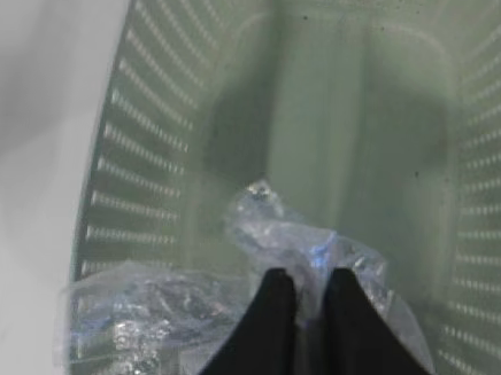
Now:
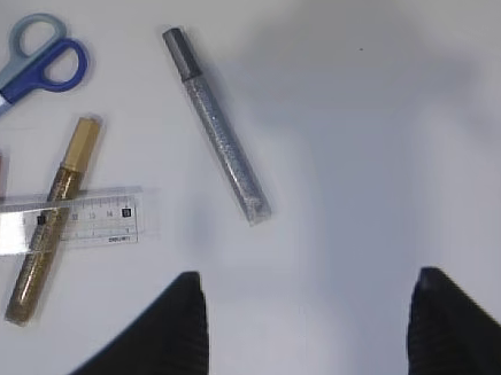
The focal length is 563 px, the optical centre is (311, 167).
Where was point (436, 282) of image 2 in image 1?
on the gripper
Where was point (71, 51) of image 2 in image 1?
out of view
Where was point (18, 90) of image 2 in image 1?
out of view
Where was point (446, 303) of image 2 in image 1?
on the gripper
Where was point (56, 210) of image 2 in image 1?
out of view
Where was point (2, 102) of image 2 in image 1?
out of view
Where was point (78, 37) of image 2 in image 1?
out of view
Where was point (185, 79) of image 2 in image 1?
out of view
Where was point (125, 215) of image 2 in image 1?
out of view
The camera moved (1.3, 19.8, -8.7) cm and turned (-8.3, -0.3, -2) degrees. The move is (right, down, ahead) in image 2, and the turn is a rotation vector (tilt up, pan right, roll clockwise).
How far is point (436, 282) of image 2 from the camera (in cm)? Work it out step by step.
Match in image 1: it moves with the camera, so can't triangulate
Depth by eye ≈ 10.9 cm
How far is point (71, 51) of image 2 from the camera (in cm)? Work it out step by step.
Match in image 1: out of view, so can't triangulate
Depth by eye ≈ 35.5 cm
